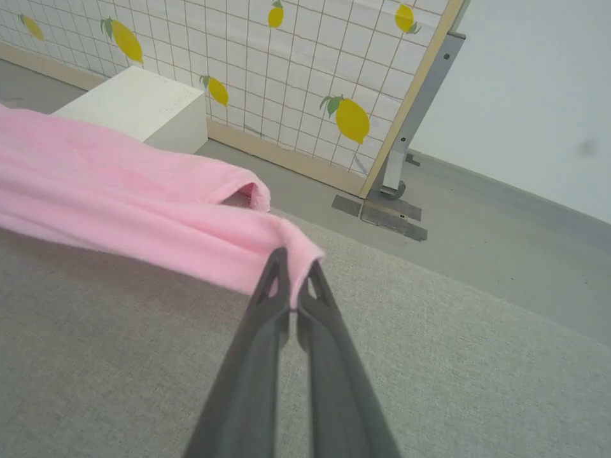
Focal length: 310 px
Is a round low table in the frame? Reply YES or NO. NO.
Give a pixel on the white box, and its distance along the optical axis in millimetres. (140, 109), 680 millimetres
